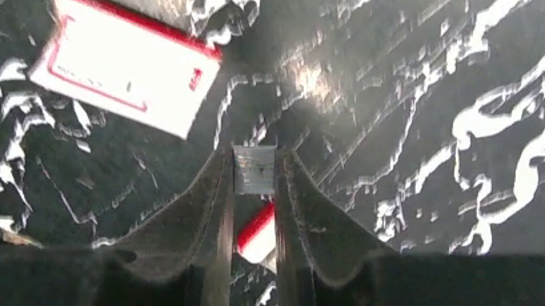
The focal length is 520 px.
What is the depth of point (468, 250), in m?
0.273
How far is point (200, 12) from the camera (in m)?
0.212
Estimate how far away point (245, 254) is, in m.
0.253
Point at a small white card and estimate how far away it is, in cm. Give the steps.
Pixel: (113, 59)
Endpoints: (54, 36), (207, 92)
Span in the image = √((207 − 54)² + (92 − 36)²) = 163 px
Real span ≈ 6.3 cm
Distance from the camera = focal length × real span / span in the image = 520 × 6.3 / 163 = 20.1 cm
